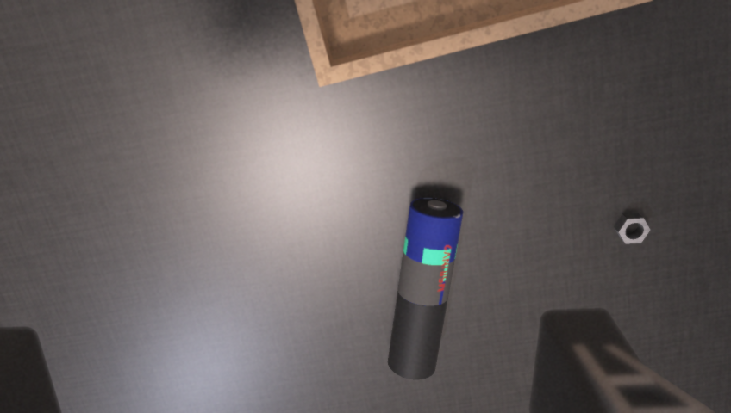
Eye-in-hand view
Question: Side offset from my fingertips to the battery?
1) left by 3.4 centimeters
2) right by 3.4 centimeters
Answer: 2

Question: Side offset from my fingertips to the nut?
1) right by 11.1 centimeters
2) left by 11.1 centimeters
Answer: 1

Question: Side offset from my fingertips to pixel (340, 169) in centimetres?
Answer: Right by 0.6 centimeters.

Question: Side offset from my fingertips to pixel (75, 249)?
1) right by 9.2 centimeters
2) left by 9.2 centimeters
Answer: 2

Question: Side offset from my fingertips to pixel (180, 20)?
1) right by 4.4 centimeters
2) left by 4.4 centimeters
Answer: 2

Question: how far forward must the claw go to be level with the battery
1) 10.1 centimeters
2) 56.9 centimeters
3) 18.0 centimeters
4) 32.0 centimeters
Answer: 1

